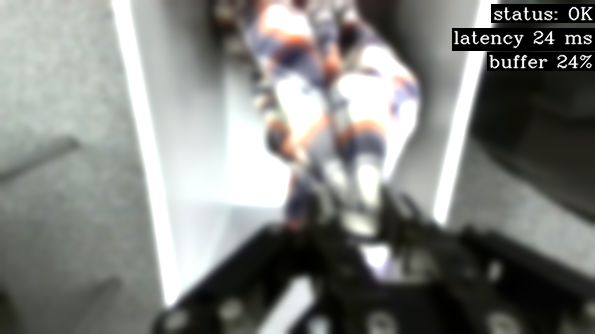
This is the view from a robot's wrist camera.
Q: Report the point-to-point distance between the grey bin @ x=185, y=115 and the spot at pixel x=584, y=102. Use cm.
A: 51.6cm.
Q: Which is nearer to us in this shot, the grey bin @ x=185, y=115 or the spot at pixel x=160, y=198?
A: The spot at pixel x=160, y=198.
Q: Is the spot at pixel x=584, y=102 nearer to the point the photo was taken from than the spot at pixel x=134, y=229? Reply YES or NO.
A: YES.
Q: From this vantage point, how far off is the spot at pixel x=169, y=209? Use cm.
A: 44.0cm.
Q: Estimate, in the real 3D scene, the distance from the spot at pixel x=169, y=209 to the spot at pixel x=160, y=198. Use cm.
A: 3.3cm.
